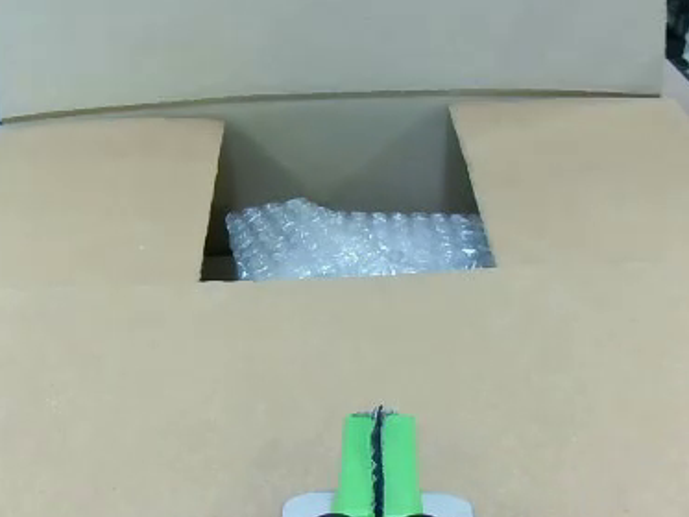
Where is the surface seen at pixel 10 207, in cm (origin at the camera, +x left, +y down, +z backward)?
(13.9, -2.2, -25.5)

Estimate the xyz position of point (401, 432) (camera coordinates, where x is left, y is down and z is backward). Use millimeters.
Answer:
(-11, 34, -127)

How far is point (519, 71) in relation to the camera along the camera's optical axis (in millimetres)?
314

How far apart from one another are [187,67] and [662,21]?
24.4 cm

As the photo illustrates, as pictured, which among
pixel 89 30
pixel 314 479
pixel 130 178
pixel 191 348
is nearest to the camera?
pixel 314 479

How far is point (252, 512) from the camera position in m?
0.152

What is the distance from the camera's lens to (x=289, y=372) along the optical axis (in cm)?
18.6

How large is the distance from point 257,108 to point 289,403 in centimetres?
18.1

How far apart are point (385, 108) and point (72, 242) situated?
161 millimetres

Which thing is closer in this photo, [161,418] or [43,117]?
[161,418]

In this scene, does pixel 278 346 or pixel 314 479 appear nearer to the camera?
pixel 314 479

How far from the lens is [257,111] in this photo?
31.8 cm

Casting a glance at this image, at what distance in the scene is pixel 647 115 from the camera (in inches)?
11.69

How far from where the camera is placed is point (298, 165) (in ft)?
1.098

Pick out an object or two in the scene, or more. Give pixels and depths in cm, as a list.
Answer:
- wrapped clocks (357, 242): 25.1 cm

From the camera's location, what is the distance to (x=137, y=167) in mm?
275

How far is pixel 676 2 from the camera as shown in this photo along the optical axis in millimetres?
2411

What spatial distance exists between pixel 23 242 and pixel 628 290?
219 millimetres
